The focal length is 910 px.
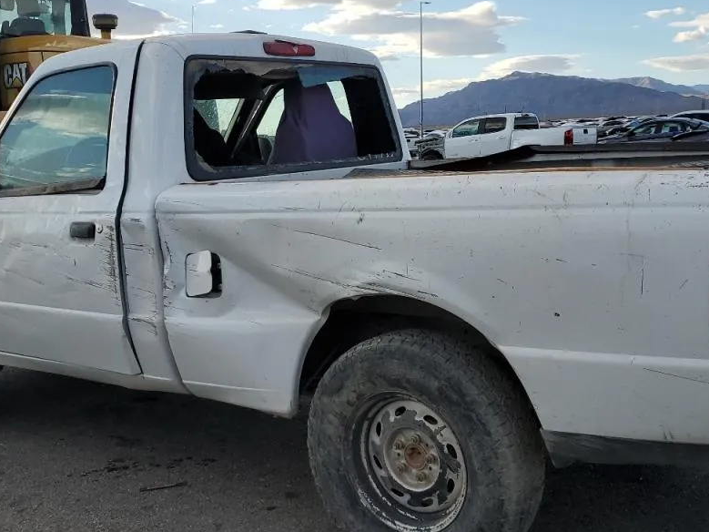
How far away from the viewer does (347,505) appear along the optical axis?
3.27 m

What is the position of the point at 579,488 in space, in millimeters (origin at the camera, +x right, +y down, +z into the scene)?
(972, 962, 3901)

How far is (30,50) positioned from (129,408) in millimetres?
6060

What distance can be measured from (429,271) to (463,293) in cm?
14

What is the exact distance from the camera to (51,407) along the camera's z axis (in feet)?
17.8

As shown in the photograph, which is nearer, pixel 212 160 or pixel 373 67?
pixel 212 160

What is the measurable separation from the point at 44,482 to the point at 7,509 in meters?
0.32

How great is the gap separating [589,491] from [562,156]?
164cm

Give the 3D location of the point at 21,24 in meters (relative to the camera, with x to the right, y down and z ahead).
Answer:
(-3.88, -2.81, 10.71)

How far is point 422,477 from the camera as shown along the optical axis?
3.16 meters

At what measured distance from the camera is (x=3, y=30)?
414 inches

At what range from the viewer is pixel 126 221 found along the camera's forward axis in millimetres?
3648

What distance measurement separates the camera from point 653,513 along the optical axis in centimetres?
365

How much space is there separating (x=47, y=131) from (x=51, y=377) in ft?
7.89

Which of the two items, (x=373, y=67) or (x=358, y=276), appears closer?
(x=358, y=276)

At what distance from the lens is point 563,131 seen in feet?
59.9

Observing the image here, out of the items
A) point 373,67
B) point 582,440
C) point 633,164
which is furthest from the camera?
point 373,67

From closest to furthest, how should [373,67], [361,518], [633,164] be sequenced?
[361,518] < [633,164] < [373,67]

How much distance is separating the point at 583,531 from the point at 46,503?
2.30m

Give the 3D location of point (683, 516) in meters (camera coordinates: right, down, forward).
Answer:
(1.31, 1.00, 3.60)

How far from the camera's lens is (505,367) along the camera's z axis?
303cm

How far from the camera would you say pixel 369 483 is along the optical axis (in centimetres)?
325

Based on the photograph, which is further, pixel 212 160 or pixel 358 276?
pixel 212 160
